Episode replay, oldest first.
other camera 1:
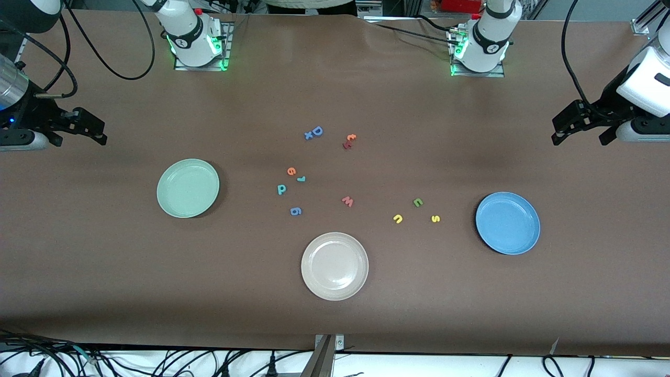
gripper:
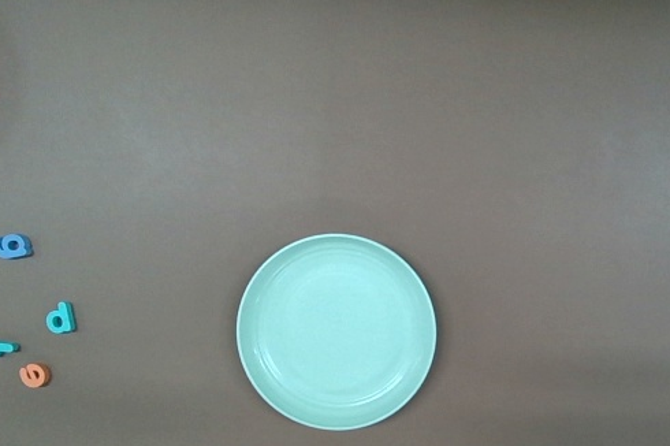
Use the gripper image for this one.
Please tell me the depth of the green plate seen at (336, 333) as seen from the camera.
roughly 54.9 cm
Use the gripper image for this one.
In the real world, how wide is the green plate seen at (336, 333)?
roughly 19.9 cm
